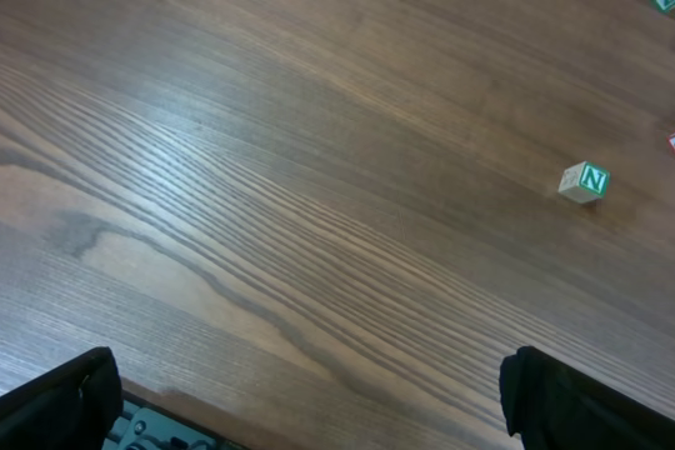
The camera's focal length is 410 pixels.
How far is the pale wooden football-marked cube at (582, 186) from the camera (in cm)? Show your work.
True span ≈ 4.1 cm
Endpoints: (576, 202), (592, 165)
Span in pixels = √((592 − 576)² + (202 − 165)²) = 40 px
Depth = focal length × true span / span in pixels = 410 × 4.1 / 40 = 42.0 cm
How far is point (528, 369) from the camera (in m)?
0.091
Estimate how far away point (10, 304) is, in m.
0.367
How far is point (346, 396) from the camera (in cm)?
38.0
